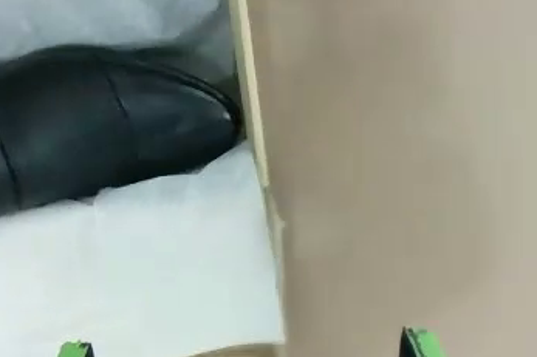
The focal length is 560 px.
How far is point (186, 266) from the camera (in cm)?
37.1
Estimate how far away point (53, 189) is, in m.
0.333
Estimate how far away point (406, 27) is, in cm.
42.7
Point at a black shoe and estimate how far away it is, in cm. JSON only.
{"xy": [95, 121], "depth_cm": 32.6}
